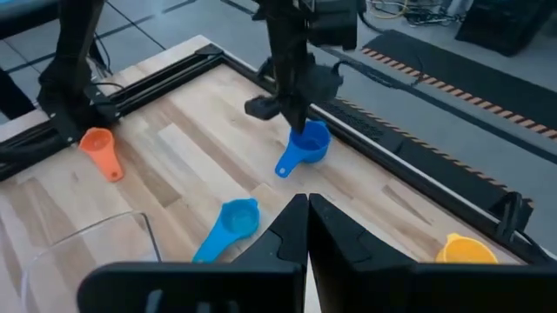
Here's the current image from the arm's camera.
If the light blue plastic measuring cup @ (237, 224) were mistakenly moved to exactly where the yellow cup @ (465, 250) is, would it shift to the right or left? Right
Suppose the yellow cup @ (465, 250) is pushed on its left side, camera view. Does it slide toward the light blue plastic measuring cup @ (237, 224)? No
